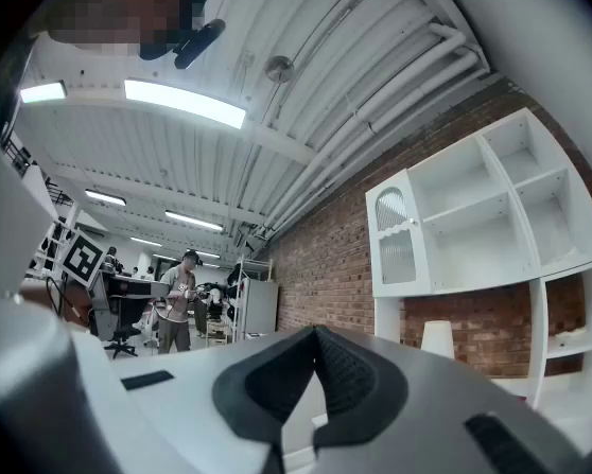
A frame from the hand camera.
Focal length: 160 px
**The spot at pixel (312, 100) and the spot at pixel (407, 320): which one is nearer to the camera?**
The spot at pixel (407, 320)

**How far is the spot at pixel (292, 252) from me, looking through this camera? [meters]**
2.66 m

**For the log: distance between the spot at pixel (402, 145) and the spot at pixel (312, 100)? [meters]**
0.96 m

